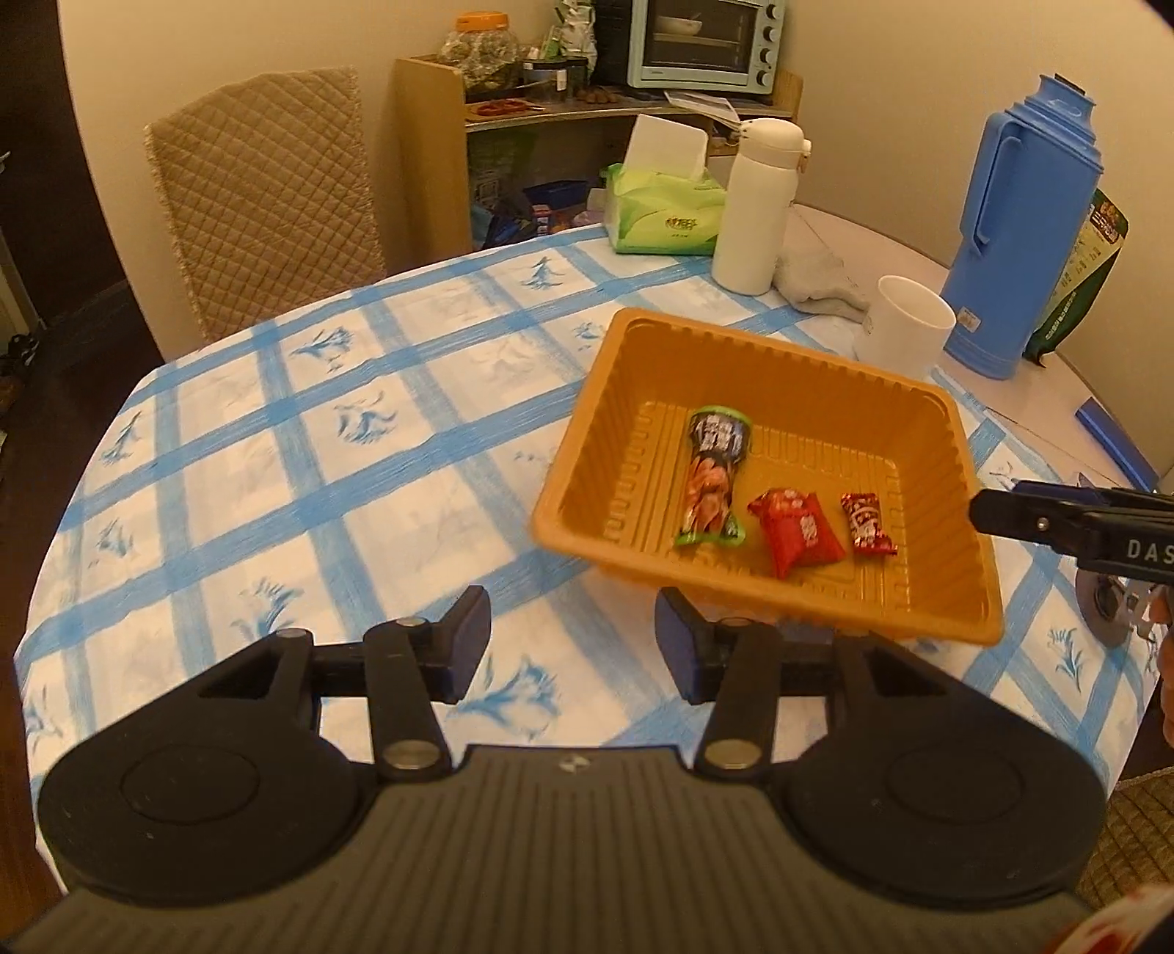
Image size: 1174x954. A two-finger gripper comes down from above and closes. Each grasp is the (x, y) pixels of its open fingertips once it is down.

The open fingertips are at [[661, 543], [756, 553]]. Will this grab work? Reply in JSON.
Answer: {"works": false, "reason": "slips"}

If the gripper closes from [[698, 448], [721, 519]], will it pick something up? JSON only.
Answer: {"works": false, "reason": "too_narrow"}

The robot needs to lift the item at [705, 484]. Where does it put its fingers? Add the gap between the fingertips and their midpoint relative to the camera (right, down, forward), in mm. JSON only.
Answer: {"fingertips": [[672, 472], [745, 487]], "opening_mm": 52, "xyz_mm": [92, 10, 365]}

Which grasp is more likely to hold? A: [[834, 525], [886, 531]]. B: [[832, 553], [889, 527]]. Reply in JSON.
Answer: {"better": "A", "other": "blocked"}

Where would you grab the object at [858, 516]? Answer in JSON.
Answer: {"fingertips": [[852, 491], [868, 569]]}

